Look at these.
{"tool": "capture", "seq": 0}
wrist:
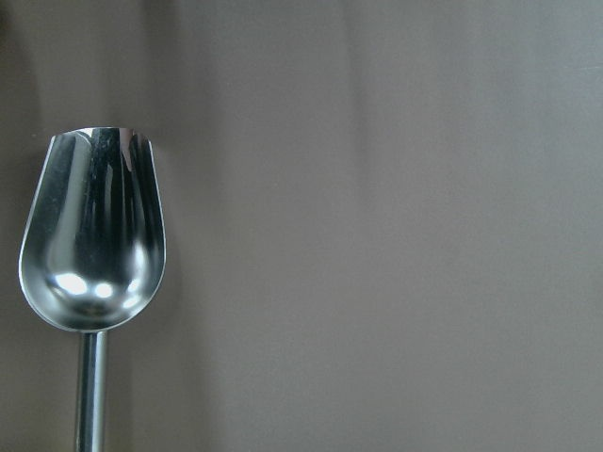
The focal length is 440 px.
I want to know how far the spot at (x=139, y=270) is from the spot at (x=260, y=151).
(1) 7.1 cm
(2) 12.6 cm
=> 2
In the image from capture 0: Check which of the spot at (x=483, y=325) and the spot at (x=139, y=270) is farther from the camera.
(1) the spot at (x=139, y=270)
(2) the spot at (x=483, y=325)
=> 2
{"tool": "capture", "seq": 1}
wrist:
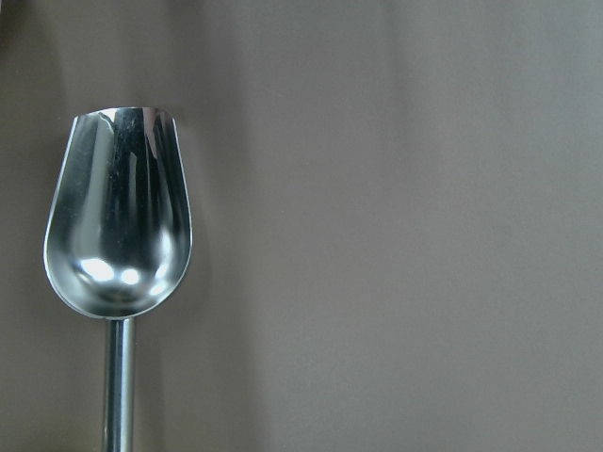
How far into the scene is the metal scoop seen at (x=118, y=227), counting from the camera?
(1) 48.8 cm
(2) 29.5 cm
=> 2
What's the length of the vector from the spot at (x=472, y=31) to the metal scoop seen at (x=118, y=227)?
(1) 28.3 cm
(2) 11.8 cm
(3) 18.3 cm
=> 1
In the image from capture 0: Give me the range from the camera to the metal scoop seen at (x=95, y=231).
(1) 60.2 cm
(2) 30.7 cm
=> 2
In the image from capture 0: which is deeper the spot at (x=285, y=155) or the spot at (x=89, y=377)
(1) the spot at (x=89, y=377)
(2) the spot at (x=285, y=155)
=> 2
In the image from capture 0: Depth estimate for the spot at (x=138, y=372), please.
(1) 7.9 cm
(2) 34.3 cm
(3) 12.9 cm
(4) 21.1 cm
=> 2
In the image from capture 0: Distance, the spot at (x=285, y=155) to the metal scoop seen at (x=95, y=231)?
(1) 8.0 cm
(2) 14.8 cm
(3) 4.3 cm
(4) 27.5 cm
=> 2
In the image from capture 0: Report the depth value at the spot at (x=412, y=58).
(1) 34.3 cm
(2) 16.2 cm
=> 1
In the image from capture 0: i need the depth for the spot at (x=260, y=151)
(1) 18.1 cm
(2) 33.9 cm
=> 2
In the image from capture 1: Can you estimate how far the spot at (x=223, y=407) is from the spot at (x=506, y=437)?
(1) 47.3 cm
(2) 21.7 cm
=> 2
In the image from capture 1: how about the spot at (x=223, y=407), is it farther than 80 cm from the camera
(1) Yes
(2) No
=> 2
